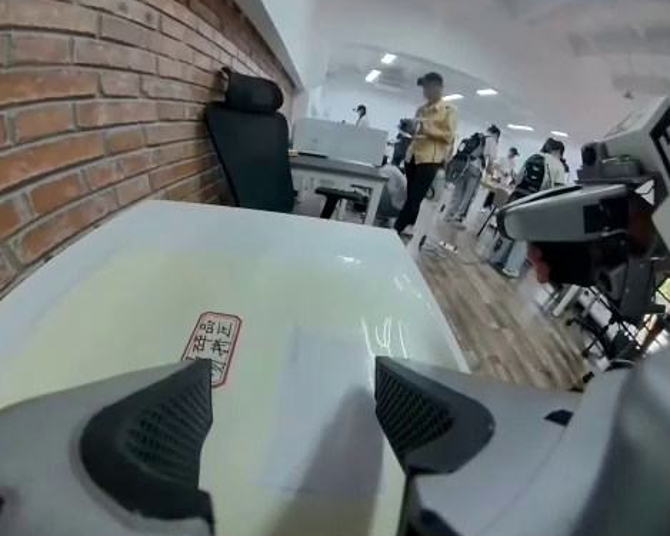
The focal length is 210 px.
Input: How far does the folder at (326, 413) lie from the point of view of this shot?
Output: 5.9 inches.
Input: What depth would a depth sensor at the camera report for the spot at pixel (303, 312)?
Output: 9.2 inches.
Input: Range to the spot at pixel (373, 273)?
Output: 12.6 inches.
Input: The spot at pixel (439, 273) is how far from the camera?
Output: 73.0 inches.
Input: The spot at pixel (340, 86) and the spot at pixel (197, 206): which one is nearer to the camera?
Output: The spot at pixel (197, 206).
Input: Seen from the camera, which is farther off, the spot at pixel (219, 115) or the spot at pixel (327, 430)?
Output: The spot at pixel (219, 115).
